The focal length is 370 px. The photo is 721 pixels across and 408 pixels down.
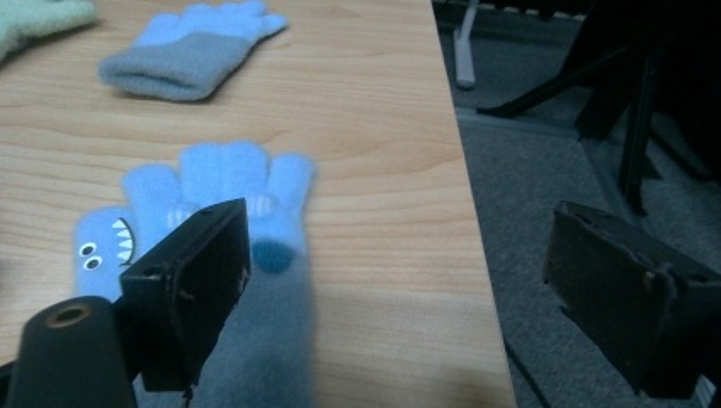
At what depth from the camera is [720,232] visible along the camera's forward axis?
1029mm

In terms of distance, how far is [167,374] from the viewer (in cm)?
6.3

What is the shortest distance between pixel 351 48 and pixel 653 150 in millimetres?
1441

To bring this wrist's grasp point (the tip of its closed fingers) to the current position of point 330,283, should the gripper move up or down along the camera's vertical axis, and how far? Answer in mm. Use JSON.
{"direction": "down", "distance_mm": 19}

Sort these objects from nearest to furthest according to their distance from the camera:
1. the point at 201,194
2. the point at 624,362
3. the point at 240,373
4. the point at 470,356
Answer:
the point at 624,362 → the point at 240,373 → the point at 470,356 → the point at 201,194

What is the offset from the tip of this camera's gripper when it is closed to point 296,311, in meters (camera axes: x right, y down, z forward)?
(-0.028, 0.024, -0.002)

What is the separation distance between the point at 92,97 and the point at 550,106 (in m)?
1.483

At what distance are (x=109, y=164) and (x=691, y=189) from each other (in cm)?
150.5

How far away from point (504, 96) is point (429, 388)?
1.488m

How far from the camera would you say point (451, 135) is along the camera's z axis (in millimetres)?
195

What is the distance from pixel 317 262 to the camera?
0.448 feet

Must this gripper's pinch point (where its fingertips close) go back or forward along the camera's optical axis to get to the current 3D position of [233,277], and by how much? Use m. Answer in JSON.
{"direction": "back", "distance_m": 0.028}

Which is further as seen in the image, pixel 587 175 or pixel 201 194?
pixel 587 175

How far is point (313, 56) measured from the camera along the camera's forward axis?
241 millimetres

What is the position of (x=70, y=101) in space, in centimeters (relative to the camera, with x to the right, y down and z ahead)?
(-15.0, -5.4, 19.0)

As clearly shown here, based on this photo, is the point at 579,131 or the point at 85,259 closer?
the point at 85,259

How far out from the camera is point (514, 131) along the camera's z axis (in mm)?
1277

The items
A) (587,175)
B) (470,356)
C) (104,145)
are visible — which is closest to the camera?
(470,356)

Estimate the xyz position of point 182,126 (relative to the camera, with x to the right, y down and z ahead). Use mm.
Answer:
(-87, -39, 182)

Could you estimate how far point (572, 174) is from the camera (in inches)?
45.26

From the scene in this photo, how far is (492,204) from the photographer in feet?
3.384

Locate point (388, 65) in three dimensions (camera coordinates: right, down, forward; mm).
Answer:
(19, -91, 241)

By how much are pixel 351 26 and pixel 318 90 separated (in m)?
0.096

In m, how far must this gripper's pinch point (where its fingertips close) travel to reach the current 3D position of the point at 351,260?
0.031

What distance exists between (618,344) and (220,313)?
8.1cm

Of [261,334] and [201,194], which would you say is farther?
[201,194]

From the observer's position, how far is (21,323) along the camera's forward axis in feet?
0.370
